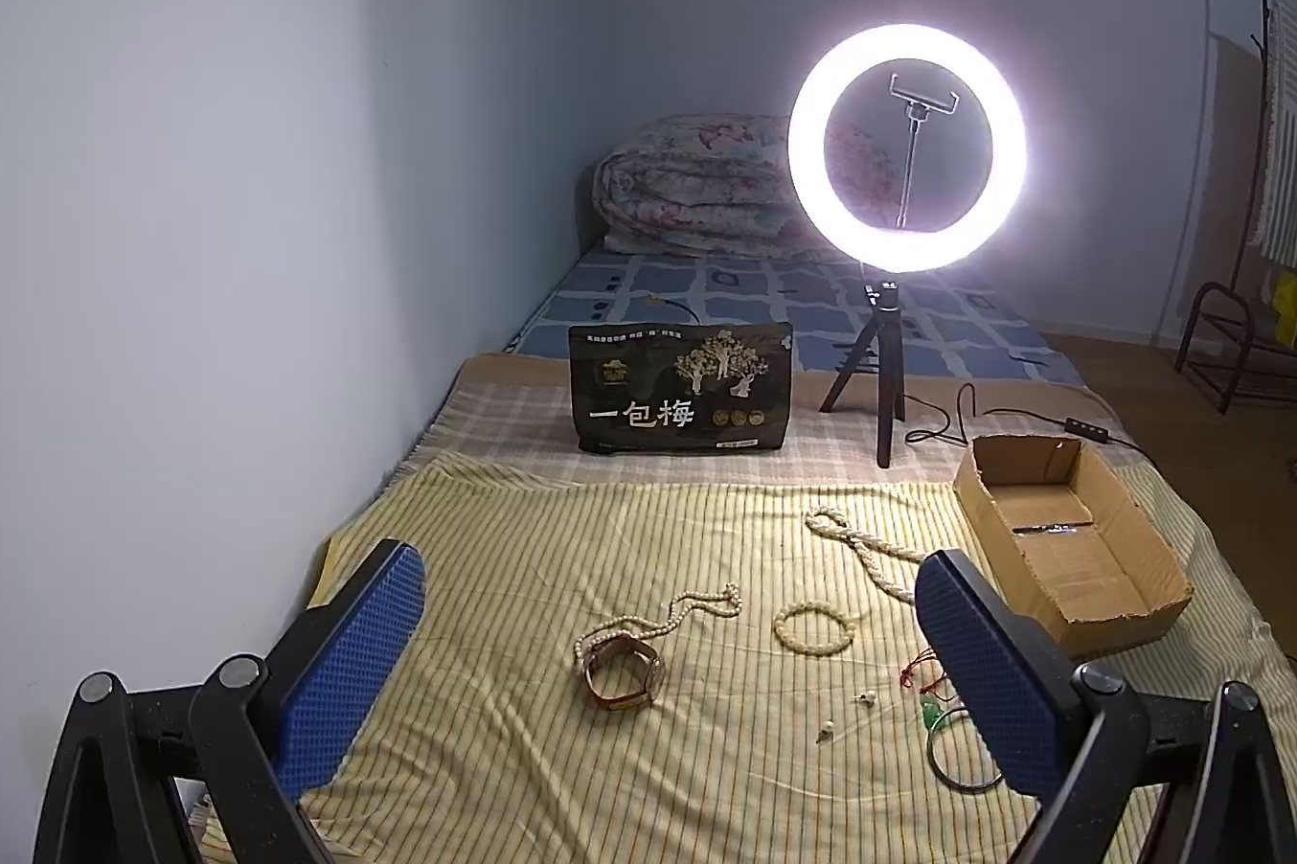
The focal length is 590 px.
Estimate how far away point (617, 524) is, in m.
0.551
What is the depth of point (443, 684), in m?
0.379
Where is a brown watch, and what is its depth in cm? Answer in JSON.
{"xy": [622, 672], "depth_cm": 40.4}
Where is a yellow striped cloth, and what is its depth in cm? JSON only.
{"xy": [567, 792], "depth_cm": 31.3}
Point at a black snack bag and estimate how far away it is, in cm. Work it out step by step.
Position in the image: (679, 390)
Endpoints: (569, 389), (790, 387)
Size in the image = √((790 − 569)² + (389 − 387)²) = 221 px
Physical size ≈ 24.0 cm
Depth = focal length × physical size ÷ size in the image = 590 × 24.0 ÷ 221 = 64.1 cm
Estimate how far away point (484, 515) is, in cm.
54.8
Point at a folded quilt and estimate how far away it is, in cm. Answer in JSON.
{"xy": [692, 189], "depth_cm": 131.8}
